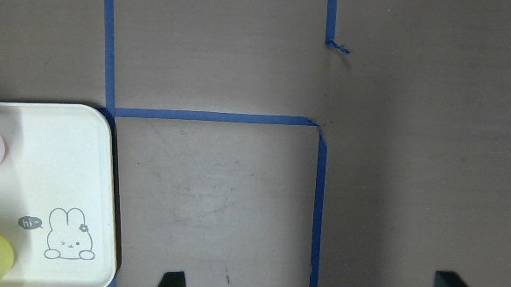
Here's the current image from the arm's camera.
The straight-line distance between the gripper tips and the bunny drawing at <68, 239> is 42 centimetres.
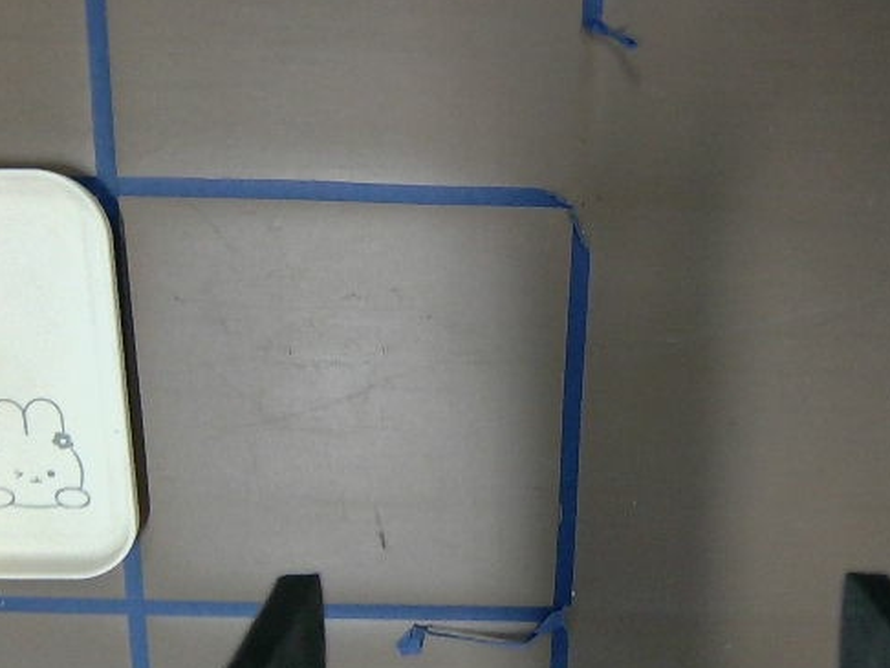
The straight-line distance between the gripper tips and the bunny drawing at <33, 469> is 41 centimetres.
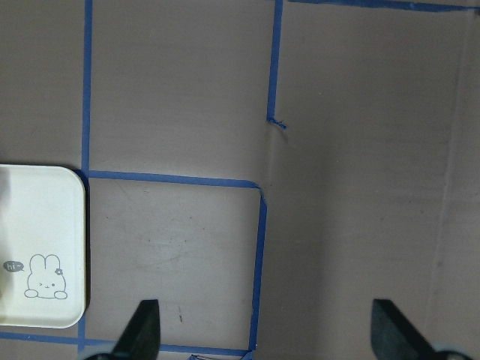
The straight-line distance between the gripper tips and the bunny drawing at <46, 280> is 43 centimetres.
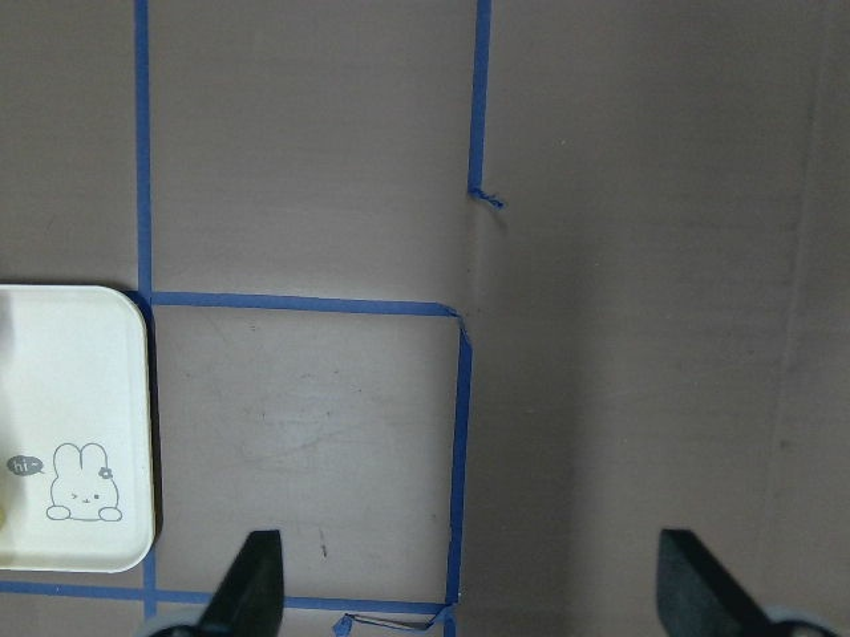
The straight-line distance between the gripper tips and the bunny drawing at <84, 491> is 43 centimetres.
